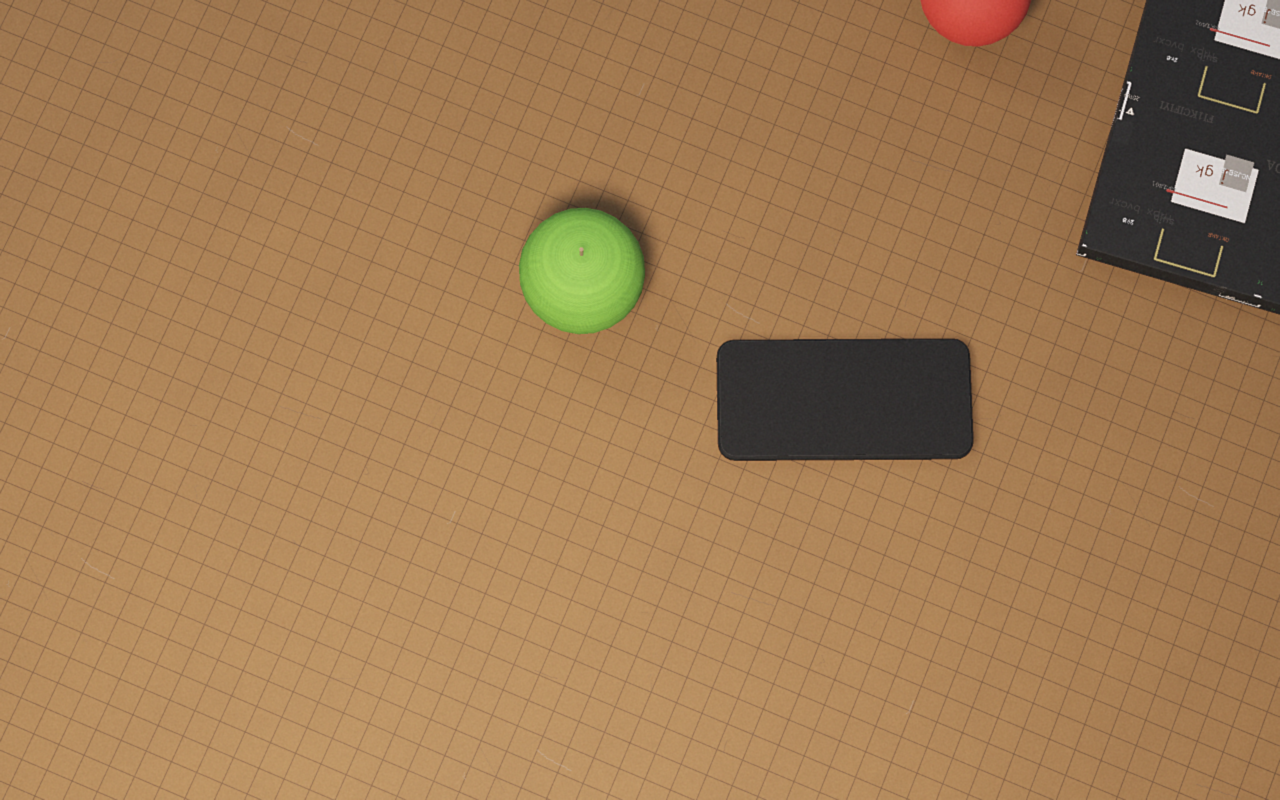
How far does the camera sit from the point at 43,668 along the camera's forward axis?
1.626 metres

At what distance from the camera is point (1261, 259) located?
1.678 meters

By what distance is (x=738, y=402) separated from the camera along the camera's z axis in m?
1.664

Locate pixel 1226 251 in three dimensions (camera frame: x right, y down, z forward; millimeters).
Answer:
(369, -93, 1679)

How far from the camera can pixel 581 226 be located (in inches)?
64.03

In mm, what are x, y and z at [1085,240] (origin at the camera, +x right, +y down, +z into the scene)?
(280, -100, 1680)

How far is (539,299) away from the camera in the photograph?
5.349 feet

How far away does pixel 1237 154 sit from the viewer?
5.561ft

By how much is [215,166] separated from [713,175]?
1.043 feet

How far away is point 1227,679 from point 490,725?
1.480ft

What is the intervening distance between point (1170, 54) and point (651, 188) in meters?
0.343

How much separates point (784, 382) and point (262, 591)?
0.348 m

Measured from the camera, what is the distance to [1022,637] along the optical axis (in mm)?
1639

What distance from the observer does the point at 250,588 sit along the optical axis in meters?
1.640
